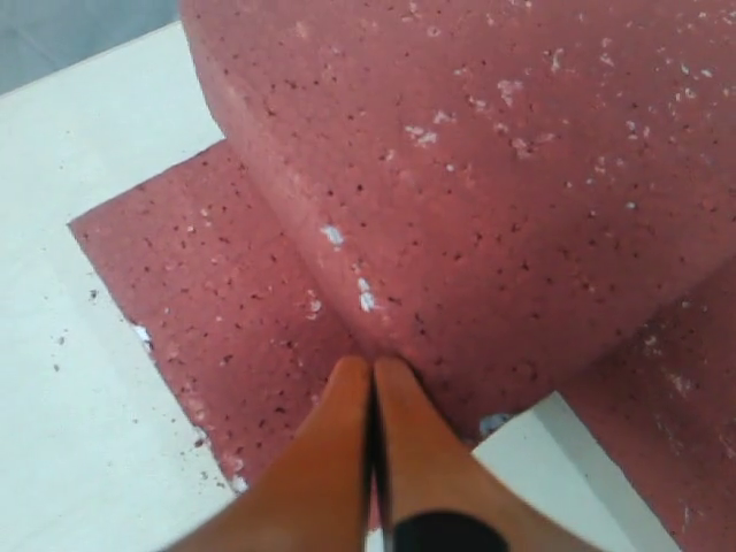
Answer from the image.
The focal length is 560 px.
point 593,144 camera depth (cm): 12.6
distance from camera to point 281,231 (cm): 17.7
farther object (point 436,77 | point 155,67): point 155,67
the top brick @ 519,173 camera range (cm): 12.3
